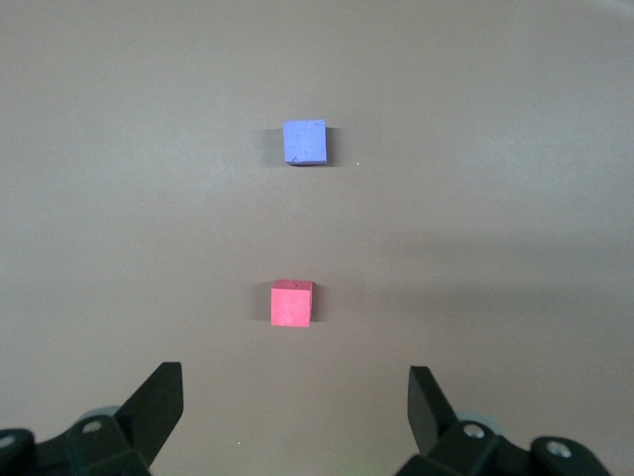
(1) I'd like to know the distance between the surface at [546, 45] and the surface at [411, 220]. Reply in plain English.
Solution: About 13.2 inches apart.
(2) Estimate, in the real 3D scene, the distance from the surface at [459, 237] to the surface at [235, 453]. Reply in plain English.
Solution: Just about 21.6 inches.
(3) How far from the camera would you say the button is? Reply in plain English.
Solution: This image doesn't seem to have a button in it.
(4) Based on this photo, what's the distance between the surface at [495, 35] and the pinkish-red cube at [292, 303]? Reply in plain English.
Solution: 20.3 inches or so.
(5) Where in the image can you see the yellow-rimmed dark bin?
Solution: I don't see a yellow-rimmed dark bin.
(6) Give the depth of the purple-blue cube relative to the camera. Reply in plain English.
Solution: Depth: 22.0 inches.
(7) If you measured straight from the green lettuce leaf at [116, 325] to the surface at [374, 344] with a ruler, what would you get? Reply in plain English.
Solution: I don't see any green lettuce leaf in this image.
